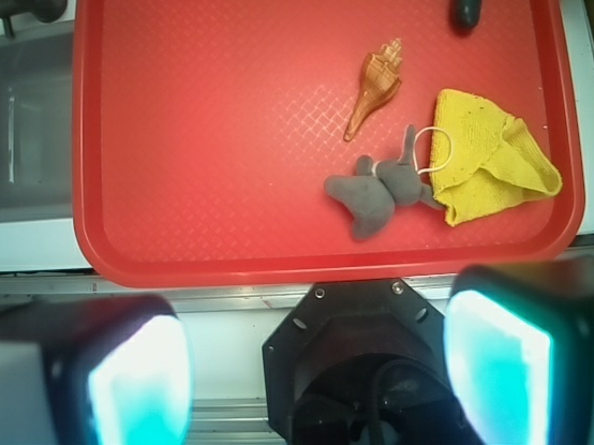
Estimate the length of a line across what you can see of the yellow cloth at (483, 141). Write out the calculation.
Real size ≈ 9.4 cm
Opposite edges: (469, 93), (504, 208)
Apparent size = √((504 - 469)² + (208 - 93)²) = 120 px
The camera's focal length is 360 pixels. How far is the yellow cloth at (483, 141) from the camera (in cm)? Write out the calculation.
Depth = focal length · real size / apparent size = 360 · 9.4 / 120 = 28.2 cm
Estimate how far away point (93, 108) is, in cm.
30.3
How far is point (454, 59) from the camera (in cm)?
29.5
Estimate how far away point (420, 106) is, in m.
0.292
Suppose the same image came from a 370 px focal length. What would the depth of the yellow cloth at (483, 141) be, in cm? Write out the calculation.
Depth = focal length · real size / apparent size = 370 · 9.4 / 120 = 29.0 cm
